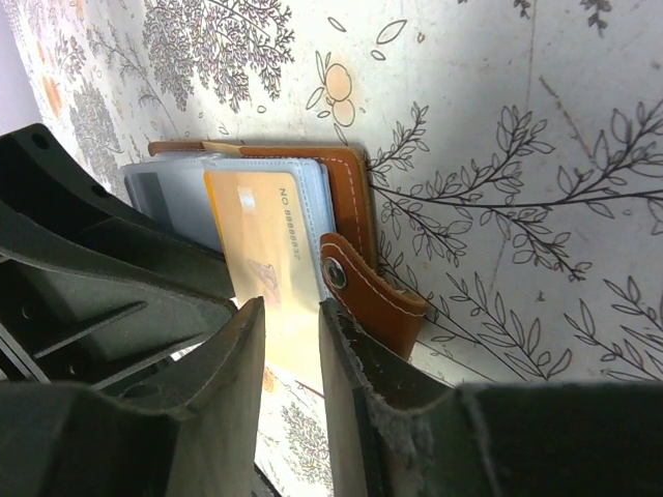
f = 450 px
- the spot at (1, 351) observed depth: 167 mm
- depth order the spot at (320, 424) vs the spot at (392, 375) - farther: the spot at (320, 424)
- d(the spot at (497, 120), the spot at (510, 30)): 16 mm
